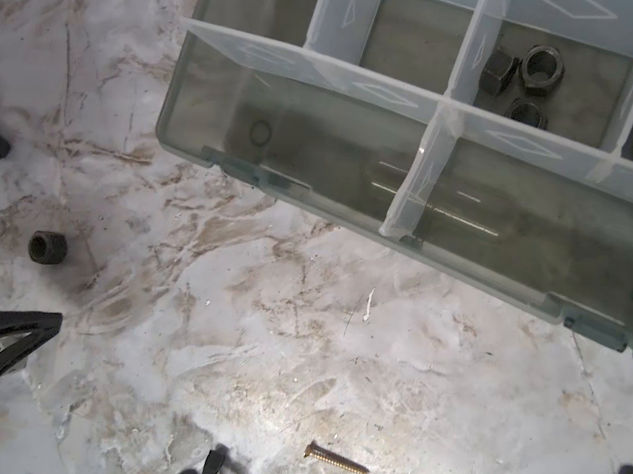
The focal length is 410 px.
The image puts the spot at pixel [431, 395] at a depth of 22.5cm.
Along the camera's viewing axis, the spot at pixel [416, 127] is 23.5cm out.
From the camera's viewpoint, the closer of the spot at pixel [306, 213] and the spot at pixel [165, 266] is the spot at pixel [306, 213].
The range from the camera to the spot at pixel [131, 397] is 31.7cm.
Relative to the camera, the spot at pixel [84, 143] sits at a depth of 34.6cm.
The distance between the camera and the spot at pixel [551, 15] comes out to 19.1cm.
